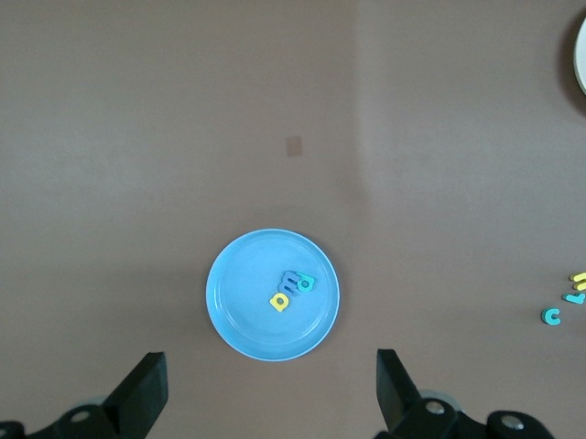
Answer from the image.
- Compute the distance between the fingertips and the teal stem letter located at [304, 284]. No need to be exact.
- About 38 cm.
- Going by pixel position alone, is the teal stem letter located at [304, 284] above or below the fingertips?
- Above.
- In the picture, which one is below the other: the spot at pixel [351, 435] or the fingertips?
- The spot at pixel [351, 435].
